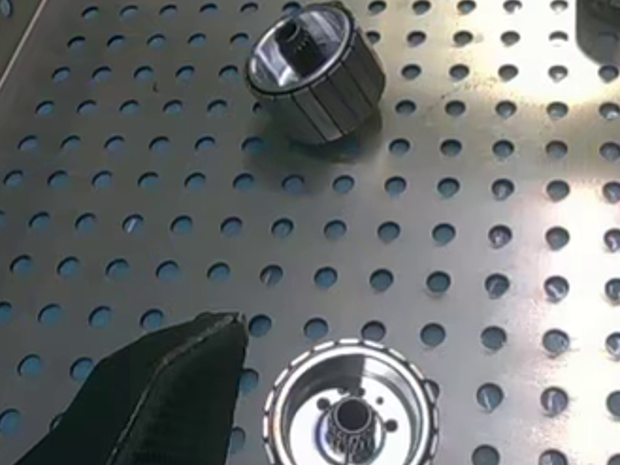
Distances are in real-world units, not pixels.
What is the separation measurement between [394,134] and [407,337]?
2.55 inches

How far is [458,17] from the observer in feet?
0.767

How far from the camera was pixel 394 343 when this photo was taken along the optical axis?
0.178 meters

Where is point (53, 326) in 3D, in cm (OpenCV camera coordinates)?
(-6.5, 2.5, 20.1)

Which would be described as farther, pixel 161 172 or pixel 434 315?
pixel 161 172

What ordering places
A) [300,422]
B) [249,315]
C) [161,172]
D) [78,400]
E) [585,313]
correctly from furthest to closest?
[161,172]
[249,315]
[585,313]
[300,422]
[78,400]

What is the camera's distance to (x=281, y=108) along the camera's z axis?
0.667 ft

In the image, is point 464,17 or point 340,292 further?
point 464,17

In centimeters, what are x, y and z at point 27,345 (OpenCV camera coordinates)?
(-7.2, 2.9, 19.9)

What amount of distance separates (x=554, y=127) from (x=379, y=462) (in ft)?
0.360

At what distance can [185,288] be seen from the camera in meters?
0.199

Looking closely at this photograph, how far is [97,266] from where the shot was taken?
8.23 inches

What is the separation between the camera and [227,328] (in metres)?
0.097

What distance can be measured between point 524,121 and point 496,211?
32 mm

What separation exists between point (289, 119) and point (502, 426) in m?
0.100

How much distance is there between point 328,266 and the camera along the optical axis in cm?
19.4

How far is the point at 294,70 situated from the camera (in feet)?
0.670

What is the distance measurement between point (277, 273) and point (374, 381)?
53 millimetres

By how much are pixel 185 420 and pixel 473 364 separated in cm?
10.4

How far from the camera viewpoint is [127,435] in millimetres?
70

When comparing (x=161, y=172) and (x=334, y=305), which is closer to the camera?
(x=334, y=305)

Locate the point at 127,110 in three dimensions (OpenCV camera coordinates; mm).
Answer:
(-56, -38, 242)

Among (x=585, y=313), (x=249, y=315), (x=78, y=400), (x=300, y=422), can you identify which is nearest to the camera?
(x=78, y=400)
